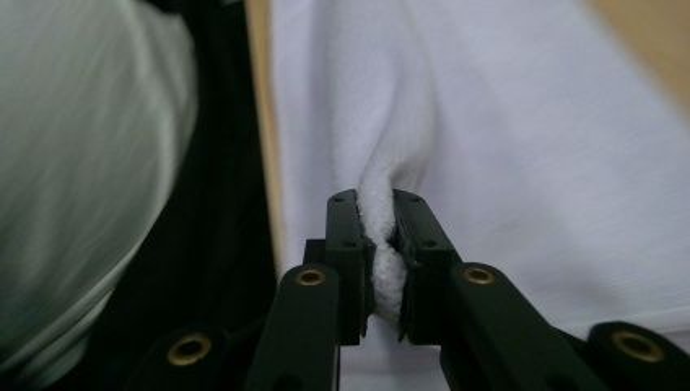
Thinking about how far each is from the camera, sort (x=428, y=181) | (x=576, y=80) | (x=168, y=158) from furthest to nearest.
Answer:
(x=168, y=158) → (x=576, y=80) → (x=428, y=181)

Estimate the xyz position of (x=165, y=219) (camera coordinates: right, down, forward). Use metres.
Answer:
(-0.118, 0.015, 0.233)

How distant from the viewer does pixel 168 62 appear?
26.2cm

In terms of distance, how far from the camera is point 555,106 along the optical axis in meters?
0.200

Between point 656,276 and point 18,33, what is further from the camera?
point 18,33

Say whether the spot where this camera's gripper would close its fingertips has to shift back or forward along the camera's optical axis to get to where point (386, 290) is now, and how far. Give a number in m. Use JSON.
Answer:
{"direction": "back", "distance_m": 0.030}

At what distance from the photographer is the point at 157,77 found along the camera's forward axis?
0.247 metres

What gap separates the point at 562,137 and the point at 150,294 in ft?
0.855

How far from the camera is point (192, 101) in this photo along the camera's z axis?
269 mm

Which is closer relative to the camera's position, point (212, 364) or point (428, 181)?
point (212, 364)

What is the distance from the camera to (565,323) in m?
0.139

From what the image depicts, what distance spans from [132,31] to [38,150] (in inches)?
4.06

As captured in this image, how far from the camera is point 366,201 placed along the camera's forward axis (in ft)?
0.349

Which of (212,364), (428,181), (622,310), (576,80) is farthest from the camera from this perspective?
(576,80)

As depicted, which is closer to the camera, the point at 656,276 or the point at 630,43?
the point at 656,276

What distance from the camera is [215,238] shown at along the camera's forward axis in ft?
0.769

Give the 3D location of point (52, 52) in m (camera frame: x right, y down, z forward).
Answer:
(-0.170, -0.084, 0.205)

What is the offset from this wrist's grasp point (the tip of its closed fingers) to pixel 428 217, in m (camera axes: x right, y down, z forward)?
(0.013, -0.003, -0.022)

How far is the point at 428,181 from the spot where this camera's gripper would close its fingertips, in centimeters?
7.9

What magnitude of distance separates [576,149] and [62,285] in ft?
0.994

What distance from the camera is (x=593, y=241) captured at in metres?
0.161

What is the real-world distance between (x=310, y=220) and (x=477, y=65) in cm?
14.5

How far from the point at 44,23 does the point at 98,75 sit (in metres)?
0.036

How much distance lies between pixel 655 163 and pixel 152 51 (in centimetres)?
31.8

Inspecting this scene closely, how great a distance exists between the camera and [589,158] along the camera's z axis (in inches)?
7.21

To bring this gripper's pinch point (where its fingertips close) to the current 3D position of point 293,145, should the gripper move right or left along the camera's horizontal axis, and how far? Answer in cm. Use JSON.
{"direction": "left", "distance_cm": 3.5}

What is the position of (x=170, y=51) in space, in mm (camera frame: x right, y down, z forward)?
(-132, -110, 267)
